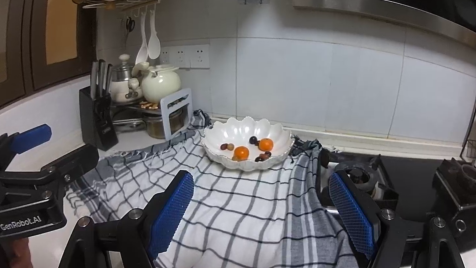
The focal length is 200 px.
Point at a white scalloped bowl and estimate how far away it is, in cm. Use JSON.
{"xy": [235, 131], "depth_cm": 71.2}
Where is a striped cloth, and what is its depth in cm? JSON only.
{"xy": [255, 245], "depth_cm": 32.6}
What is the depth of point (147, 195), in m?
0.420
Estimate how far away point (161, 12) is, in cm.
70.5
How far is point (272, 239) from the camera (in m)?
0.339
